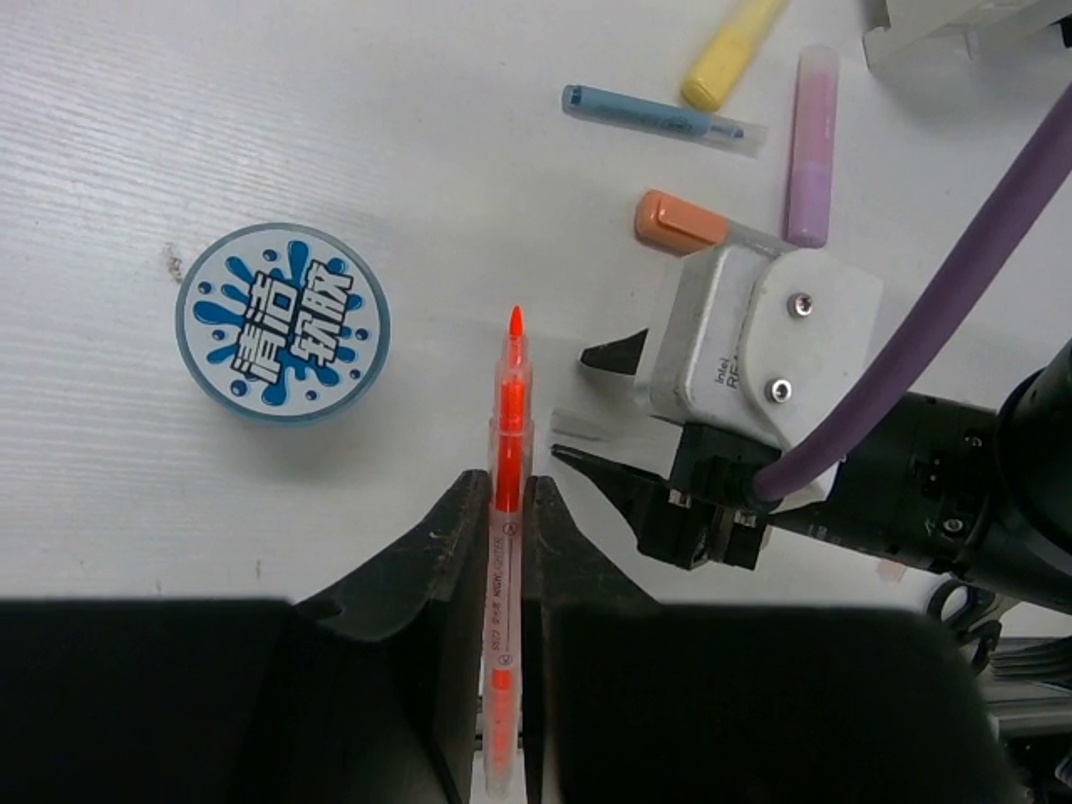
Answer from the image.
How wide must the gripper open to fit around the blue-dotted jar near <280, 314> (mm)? Just about 62 millimetres.
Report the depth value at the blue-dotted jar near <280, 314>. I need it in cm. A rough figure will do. 20 centimetres.
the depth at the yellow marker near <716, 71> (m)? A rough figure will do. Roughly 0.33 metres from the viewpoint.
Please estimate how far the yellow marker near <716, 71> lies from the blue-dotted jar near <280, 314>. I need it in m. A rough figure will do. That's roughly 0.26 metres.
